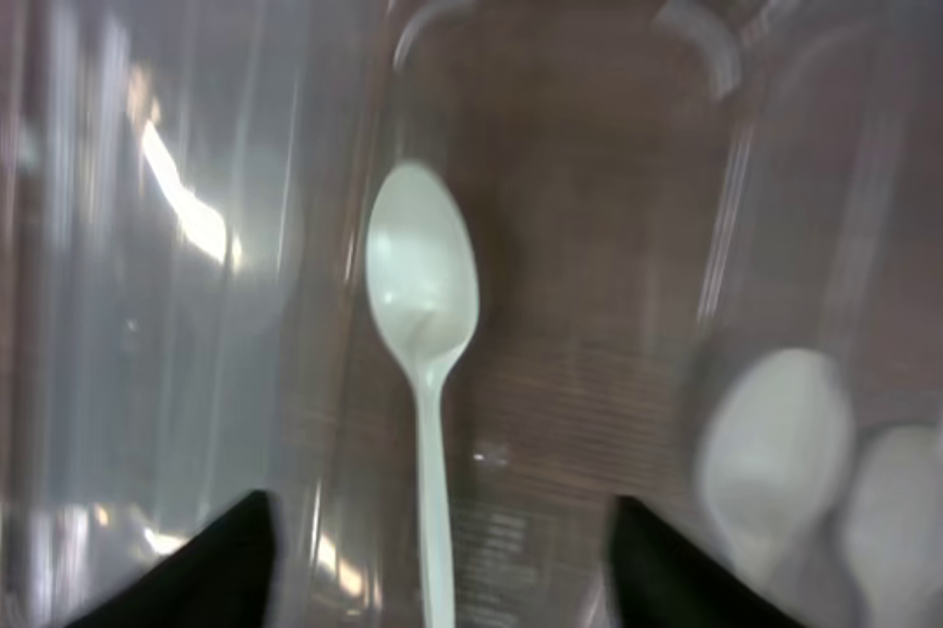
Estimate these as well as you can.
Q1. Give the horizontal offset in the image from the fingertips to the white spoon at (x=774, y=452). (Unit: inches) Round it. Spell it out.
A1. Right four inches.

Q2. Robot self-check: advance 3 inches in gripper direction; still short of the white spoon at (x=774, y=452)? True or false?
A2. False.

